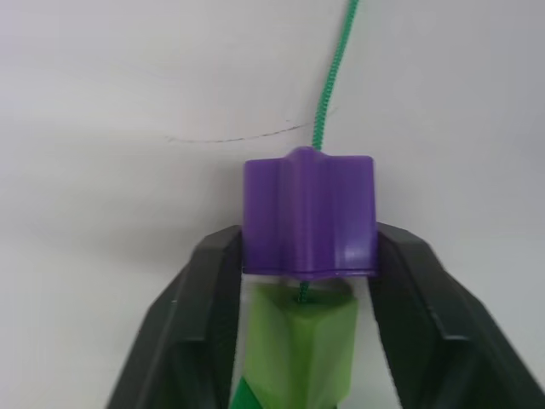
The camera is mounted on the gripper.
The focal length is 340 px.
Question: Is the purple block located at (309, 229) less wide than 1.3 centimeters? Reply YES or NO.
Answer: NO

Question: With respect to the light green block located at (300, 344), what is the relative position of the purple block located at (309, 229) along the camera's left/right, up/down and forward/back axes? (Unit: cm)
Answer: right: 0 centimeters; up: 3 centimeters; back: 1 centimeter

